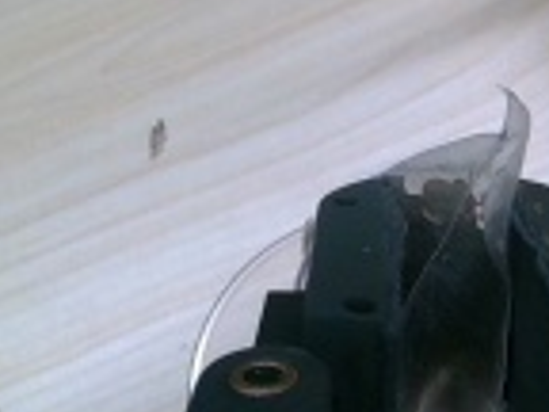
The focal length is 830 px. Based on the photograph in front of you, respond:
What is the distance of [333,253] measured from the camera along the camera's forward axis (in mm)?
91

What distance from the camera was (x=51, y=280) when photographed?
11.22 inches

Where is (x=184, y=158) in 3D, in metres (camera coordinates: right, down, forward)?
(-0.031, -0.017, 0.299)

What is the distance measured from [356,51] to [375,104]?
0.025 meters

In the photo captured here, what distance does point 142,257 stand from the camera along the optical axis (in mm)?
283

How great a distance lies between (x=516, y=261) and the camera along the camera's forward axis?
9.5 centimetres

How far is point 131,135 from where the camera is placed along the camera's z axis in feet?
1.009

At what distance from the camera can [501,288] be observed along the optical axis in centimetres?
10.0

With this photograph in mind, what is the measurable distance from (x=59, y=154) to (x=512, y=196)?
0.232 m

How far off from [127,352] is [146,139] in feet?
0.262

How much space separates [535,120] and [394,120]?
50 millimetres

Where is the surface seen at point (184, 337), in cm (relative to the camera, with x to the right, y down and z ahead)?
(-2.7, 4.2, 26.7)

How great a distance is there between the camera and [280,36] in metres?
0.318

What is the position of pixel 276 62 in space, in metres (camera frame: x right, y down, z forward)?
(0.002, -0.053, 0.312)

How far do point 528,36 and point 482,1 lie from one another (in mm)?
23

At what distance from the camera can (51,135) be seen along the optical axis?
314 mm

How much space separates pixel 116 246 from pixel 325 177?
74 millimetres

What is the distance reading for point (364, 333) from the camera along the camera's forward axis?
0.078 m
